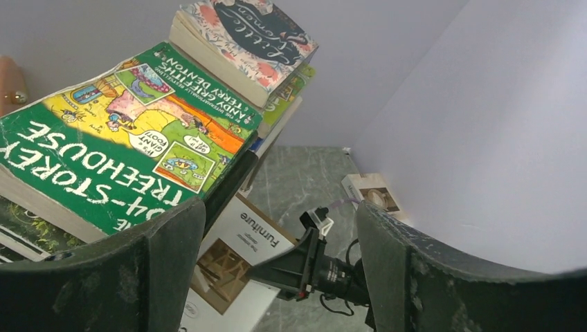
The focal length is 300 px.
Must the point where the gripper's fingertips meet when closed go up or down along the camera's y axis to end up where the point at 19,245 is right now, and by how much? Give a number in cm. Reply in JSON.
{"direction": "down", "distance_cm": 3.2}

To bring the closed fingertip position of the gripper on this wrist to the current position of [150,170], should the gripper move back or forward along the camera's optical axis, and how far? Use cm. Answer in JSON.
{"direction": "forward", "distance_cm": 7.5}

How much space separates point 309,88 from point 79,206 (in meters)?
0.731

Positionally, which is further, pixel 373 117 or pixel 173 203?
pixel 373 117

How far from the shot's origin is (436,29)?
0.828m

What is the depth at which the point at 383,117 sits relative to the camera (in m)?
1.035

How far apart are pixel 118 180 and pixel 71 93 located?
7.9 cm

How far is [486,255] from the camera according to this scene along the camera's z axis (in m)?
0.762

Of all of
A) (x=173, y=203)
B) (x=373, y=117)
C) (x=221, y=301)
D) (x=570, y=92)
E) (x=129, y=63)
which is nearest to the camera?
(x=173, y=203)

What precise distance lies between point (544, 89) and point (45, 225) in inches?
34.36

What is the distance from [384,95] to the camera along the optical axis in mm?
982

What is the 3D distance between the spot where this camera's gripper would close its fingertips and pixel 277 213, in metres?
0.671

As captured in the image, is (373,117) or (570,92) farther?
(373,117)

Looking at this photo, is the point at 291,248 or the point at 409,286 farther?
the point at 291,248

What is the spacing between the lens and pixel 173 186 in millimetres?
227

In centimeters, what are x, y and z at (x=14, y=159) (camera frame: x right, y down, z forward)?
(-16.8, -0.5, 17.9)

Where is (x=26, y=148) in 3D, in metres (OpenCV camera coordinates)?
(-0.167, -0.012, 0.186)

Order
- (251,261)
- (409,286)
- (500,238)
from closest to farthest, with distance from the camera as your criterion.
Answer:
(409,286) < (251,261) < (500,238)

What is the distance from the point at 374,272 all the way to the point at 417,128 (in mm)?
894

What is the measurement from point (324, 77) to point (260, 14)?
0.442 metres

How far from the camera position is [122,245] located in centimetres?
8.4

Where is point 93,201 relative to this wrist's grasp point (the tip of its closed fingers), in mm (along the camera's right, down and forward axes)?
(-122, 4, 41)

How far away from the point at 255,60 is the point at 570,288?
13.67 inches

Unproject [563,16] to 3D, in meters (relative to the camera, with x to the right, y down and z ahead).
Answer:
(0.568, -0.316, 0.621)

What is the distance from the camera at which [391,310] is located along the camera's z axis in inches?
3.81

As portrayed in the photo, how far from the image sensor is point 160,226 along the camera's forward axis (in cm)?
10.1

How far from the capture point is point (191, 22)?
1.017 ft
